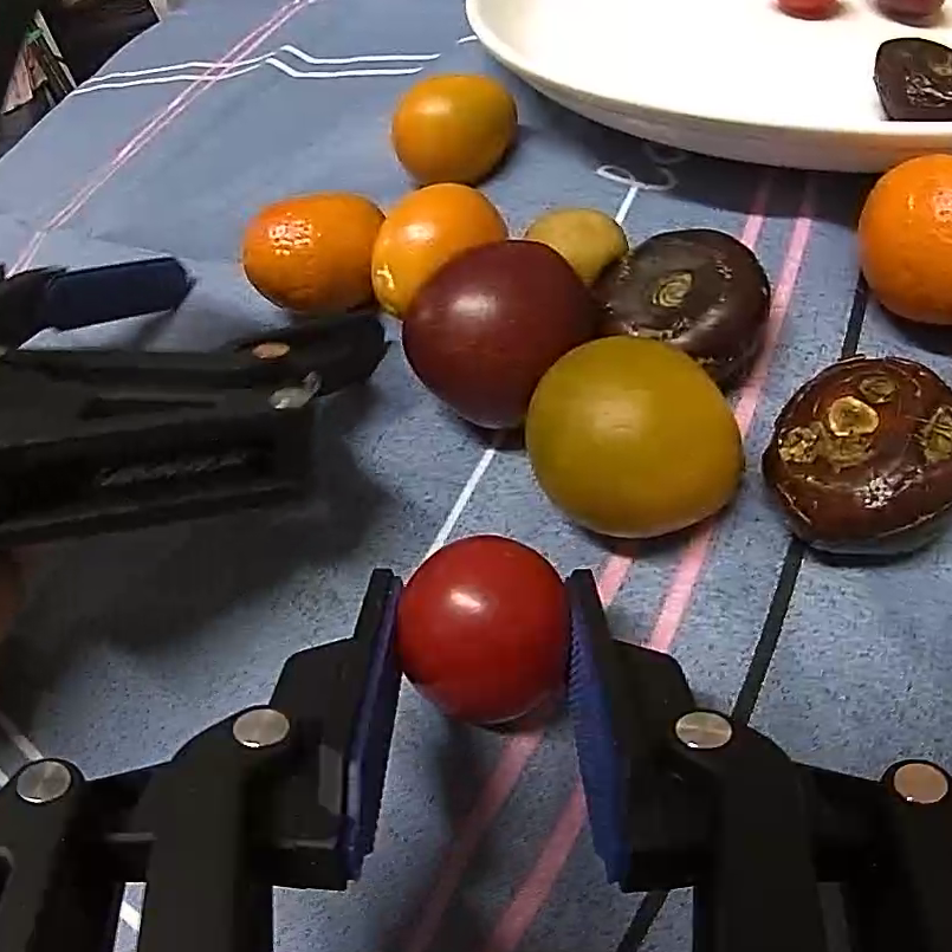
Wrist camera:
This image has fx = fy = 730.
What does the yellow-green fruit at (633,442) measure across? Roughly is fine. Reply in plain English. Probably around 0.04 meters.
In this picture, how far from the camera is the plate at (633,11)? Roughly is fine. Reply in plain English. Estimated at 0.27 meters.
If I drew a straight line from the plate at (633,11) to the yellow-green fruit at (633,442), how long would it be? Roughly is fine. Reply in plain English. About 0.23 meters.
